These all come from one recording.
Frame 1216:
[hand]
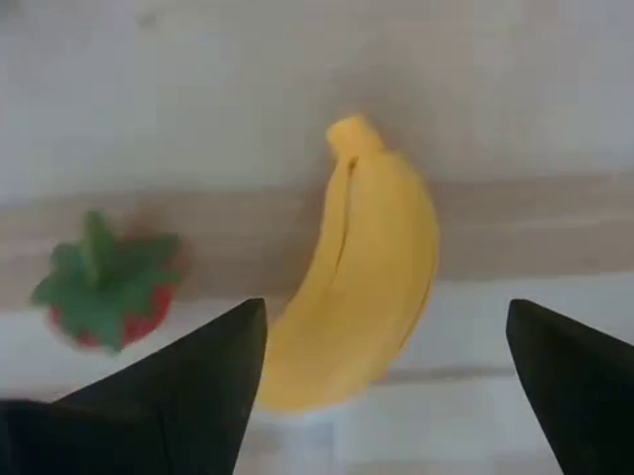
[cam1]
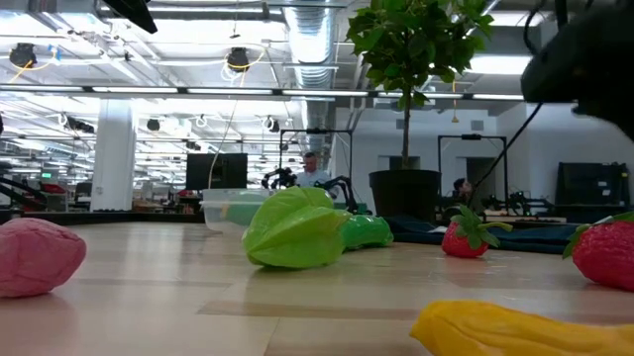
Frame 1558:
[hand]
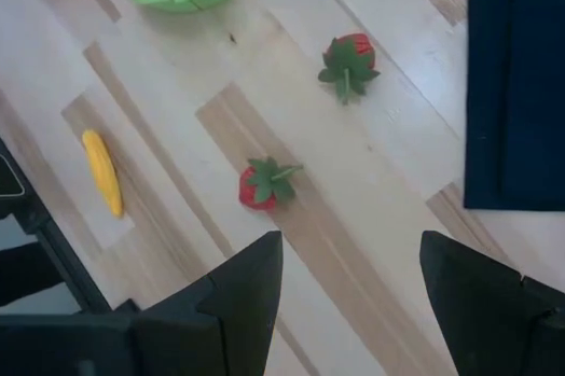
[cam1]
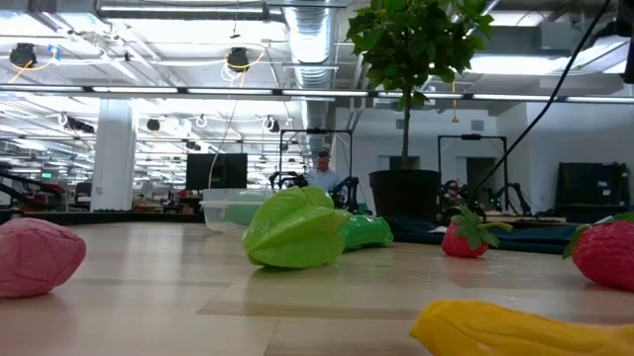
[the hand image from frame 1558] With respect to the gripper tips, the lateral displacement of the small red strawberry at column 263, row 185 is 4.5 centimetres to the left.
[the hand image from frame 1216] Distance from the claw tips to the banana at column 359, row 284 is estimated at 1.1 centimetres.
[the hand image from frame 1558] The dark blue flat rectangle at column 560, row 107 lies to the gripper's right.
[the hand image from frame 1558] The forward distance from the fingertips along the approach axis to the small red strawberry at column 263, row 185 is 10.7 centimetres.
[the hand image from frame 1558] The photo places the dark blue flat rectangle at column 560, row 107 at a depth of 21.5 centimetres.
